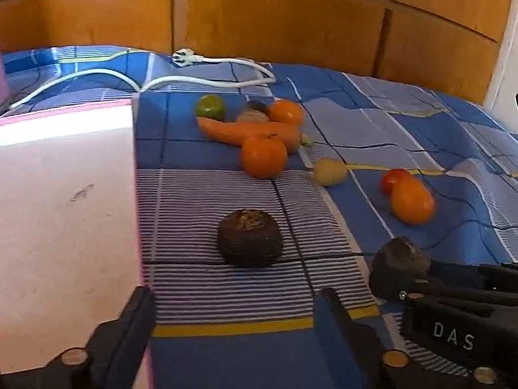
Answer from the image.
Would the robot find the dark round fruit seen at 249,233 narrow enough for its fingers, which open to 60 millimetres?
Yes
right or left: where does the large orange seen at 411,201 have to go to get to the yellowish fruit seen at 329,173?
Left
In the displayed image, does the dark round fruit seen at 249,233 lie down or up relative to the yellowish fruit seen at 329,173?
Down
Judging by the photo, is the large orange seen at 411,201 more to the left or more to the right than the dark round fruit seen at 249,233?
Right
